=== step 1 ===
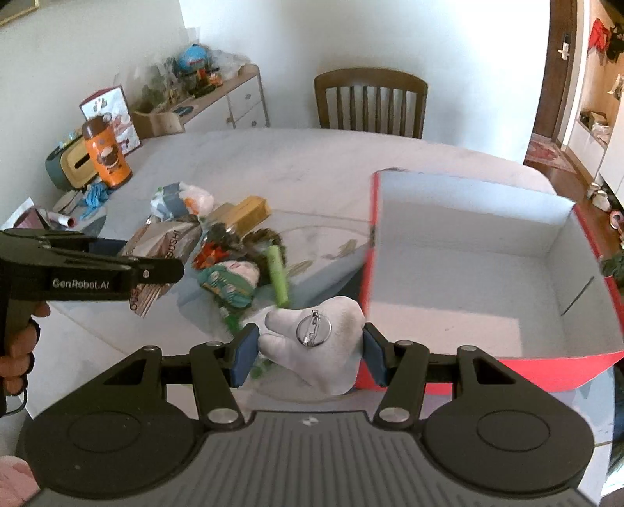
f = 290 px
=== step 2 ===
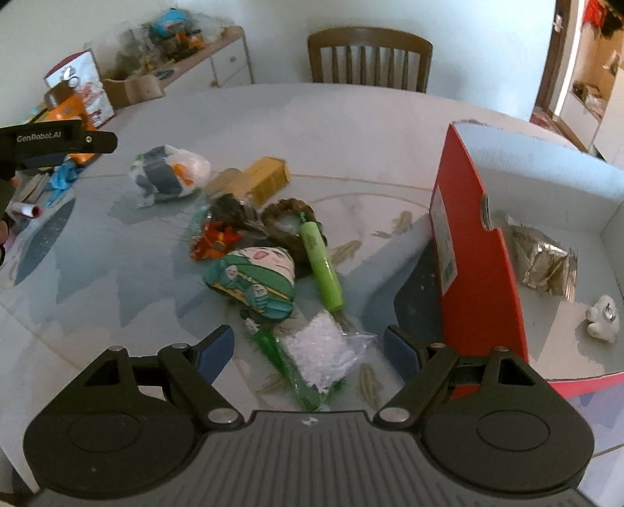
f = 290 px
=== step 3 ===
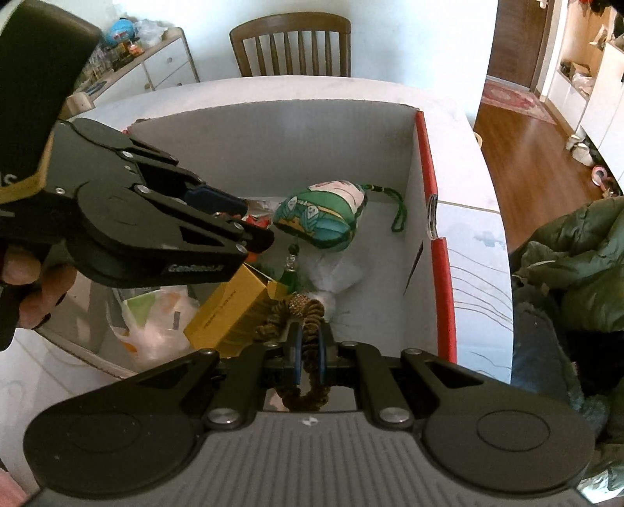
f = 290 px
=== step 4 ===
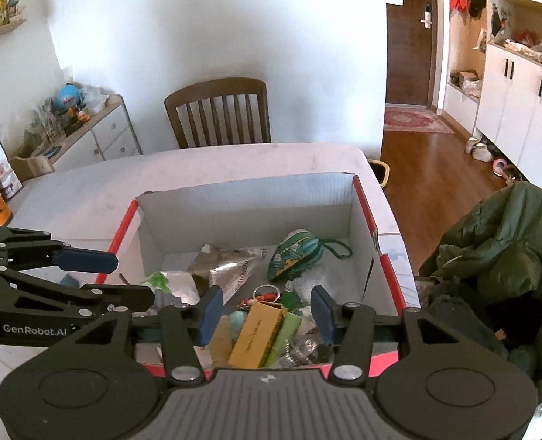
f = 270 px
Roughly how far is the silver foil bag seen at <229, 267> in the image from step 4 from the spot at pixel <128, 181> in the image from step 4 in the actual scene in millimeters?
Approx. 412 mm.
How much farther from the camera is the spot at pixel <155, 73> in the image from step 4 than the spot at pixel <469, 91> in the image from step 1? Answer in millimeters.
149 mm.
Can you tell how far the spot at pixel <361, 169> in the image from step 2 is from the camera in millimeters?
Approx. 340 mm.
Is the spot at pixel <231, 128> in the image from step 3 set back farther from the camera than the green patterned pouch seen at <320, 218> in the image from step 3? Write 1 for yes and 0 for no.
1
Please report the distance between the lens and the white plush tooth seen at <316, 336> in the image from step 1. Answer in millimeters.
Approx. 130 mm.
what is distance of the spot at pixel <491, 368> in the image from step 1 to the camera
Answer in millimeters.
Approx. 71 mm.
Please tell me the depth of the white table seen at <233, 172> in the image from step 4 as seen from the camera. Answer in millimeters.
Approx. 536 mm.
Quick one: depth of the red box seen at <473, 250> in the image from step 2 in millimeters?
Approx. 168 mm.
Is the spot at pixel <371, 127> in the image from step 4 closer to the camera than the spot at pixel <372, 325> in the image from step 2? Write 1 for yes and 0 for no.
0
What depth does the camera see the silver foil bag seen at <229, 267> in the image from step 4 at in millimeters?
Approx. 312 mm.
